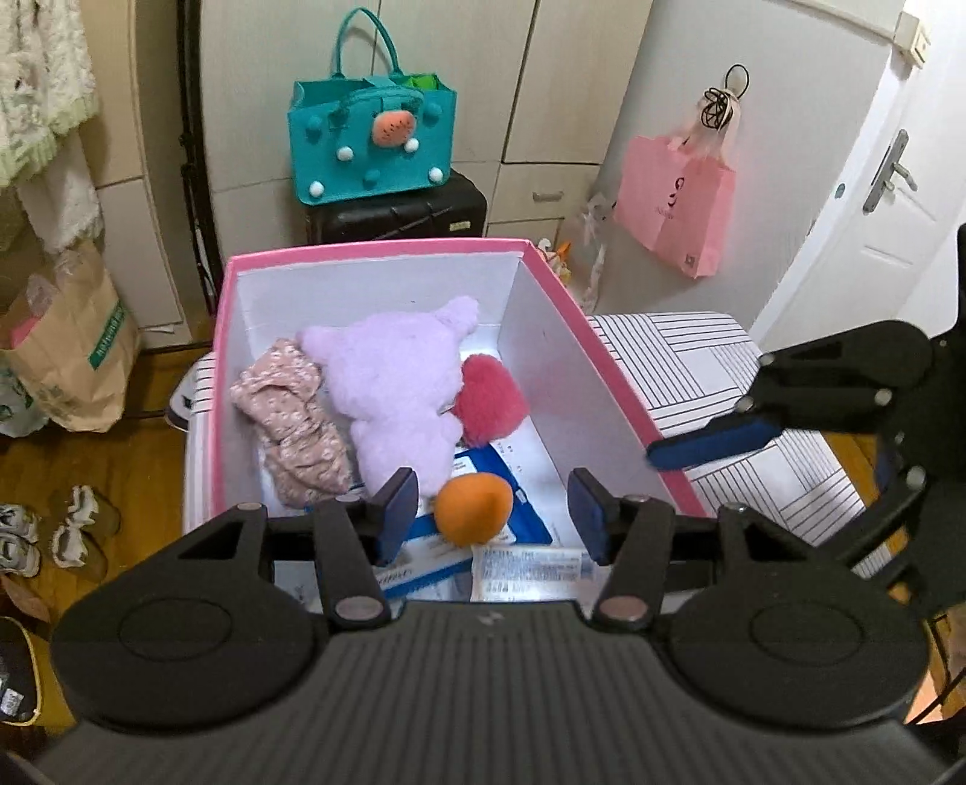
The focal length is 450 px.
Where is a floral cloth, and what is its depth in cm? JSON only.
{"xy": [297, 416], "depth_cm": 23.0}
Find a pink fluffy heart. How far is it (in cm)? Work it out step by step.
Pixel: (486, 401)
Opposite edges: (467, 357), (502, 438)
Apparent size = sqrt((502 - 467)^2 + (438 - 357)^2) = 88 px
Physical size: about 6.0 cm
Depth = focal length * physical size / apparent size = 450 * 6.0 / 88 = 30.7 cm
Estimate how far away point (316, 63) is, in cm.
66.9
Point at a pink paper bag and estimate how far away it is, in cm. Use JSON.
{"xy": [677, 211], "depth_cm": 91.4}
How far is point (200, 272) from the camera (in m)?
1.091
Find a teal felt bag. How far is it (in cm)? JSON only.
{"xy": [370, 145], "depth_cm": 69.0}
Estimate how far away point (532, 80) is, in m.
0.902
